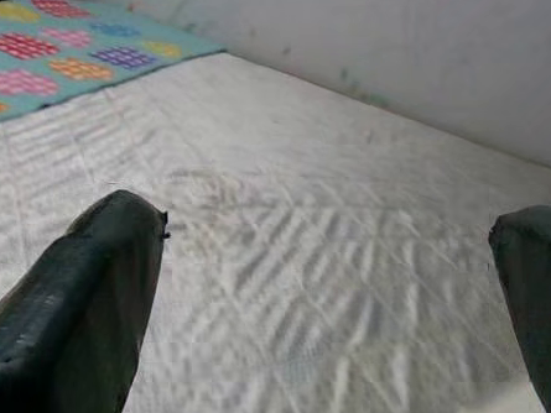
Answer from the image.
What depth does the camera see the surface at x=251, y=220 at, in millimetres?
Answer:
704 millimeters.
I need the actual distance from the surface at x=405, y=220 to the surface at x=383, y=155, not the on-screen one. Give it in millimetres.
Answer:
My estimate is 282 millimeters.
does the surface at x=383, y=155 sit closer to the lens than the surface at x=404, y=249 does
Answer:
No
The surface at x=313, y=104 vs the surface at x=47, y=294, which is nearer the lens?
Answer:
Looks like the surface at x=47, y=294.
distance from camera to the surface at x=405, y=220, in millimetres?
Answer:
836 millimeters or so.
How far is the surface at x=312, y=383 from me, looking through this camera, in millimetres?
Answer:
Roughly 479 millimeters.
